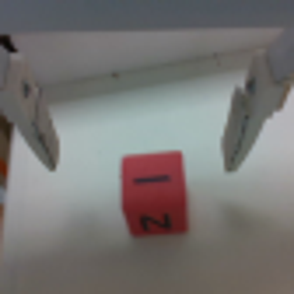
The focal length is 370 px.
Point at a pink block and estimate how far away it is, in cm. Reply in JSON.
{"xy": [152, 194], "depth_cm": 18.8}
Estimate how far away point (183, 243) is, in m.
0.211
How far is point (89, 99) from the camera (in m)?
0.278
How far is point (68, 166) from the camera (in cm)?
24.8
